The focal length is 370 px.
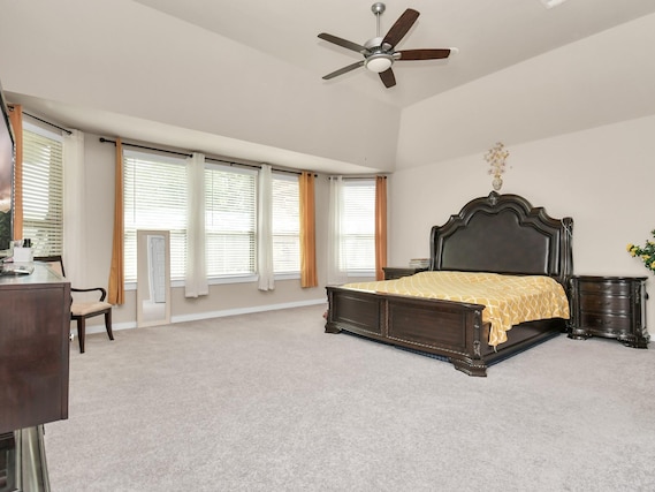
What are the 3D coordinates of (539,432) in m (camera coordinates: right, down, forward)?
(1.20, 1.06, 2.12)

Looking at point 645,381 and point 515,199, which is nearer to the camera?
point 645,381

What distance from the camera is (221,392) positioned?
8.83 ft

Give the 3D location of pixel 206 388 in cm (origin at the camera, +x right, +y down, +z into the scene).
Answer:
(-91, 107, 276)

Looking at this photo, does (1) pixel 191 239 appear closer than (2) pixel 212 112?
No

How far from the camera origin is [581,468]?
70.3 inches

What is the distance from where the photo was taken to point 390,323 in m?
3.84

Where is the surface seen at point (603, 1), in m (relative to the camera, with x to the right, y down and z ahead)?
(2.40, -2.12, 3.25)

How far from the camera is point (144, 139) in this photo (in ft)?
15.9

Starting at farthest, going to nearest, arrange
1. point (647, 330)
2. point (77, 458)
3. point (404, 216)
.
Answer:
point (404, 216) > point (647, 330) > point (77, 458)

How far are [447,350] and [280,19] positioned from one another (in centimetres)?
342

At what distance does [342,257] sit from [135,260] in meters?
3.50

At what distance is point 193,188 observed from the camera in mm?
5304

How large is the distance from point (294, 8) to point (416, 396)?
3398 mm

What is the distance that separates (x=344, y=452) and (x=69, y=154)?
14.6ft

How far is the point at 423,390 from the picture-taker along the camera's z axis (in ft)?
9.02

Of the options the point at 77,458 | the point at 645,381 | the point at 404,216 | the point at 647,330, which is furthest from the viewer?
the point at 404,216

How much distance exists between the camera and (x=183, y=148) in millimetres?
5267

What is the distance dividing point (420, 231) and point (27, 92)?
18.2 feet

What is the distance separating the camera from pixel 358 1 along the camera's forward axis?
10.6 feet

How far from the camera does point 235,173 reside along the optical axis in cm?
589

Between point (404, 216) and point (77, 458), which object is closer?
point (77, 458)

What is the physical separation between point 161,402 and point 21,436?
1.93 metres
